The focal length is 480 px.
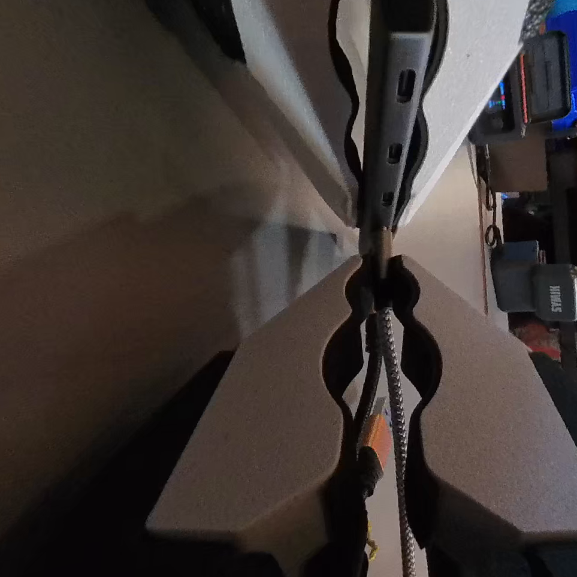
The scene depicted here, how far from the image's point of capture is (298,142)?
0.123 metres

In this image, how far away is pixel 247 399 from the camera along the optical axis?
8.7 centimetres

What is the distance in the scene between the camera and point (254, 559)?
0.061m

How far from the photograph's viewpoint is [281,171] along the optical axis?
15.4 centimetres

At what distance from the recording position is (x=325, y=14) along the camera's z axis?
0.319ft

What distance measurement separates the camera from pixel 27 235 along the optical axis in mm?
89

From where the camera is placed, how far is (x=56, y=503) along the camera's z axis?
8.9 cm

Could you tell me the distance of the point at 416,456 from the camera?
2.82 inches

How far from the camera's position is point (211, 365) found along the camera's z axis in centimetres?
9.7
